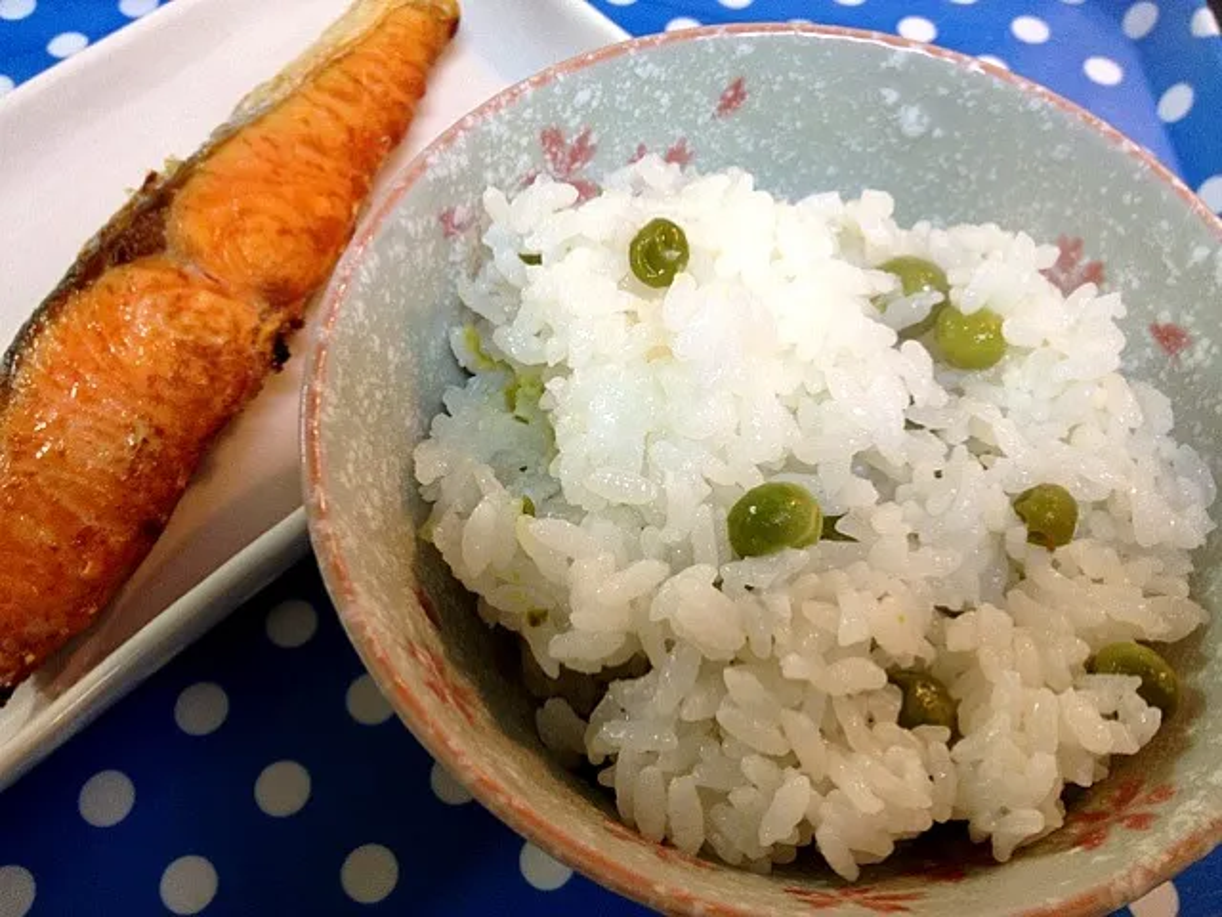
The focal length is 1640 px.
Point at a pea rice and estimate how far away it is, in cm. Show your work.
Pixel: (879, 455)
Edges: (455, 329), (1159, 713)
Apparent size = √((1159 − 455)² + (713 − 329)²) = 802 px
Actual size ≈ 8.3 cm
Depth = focal length × actual size ÷ apparent size = 1640 × 8.3 ÷ 802 = 17.0 cm
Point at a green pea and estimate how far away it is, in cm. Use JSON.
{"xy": [774, 520], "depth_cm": 16.1}
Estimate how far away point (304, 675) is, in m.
0.20
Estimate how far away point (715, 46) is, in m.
0.19
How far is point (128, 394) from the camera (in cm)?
20.5
